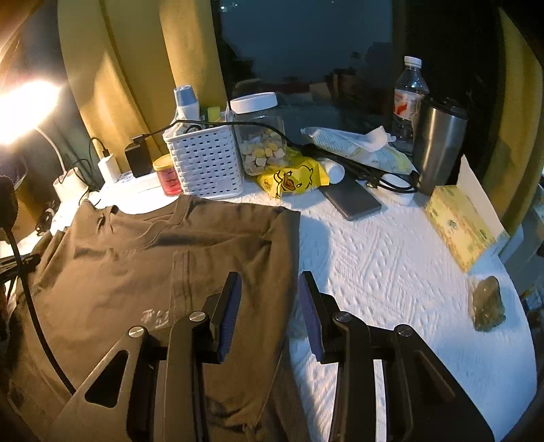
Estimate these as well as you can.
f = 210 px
Between the spot at pixel (393, 230) and the white basket at (207, 163), the one lying at greater depth is the white basket at (207, 163).
Looking through the camera, the spot at pixel (145, 171) is about 347 millimeters away.
The extra depth of the spot at pixel (349, 126) over the spot at pixel (201, 140) is 293 millimeters.
